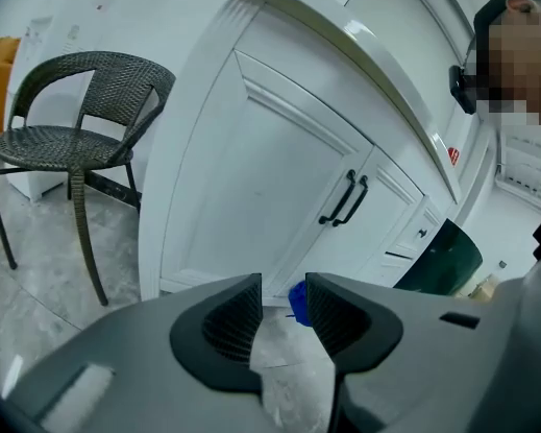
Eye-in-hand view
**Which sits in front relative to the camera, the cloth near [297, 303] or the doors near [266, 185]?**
the doors

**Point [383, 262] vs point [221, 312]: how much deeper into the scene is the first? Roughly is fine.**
roughly 40 centimetres

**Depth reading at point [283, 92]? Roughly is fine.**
roughly 18 centimetres

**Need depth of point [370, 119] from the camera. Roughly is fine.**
roughly 21 centimetres

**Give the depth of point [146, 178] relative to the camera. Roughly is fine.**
roughly 21 centimetres

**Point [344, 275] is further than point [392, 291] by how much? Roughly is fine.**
roughly 38 centimetres

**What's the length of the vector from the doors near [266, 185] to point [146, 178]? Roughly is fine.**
roughly 19 centimetres

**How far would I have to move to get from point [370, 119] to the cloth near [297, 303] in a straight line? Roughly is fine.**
roughly 46 centimetres

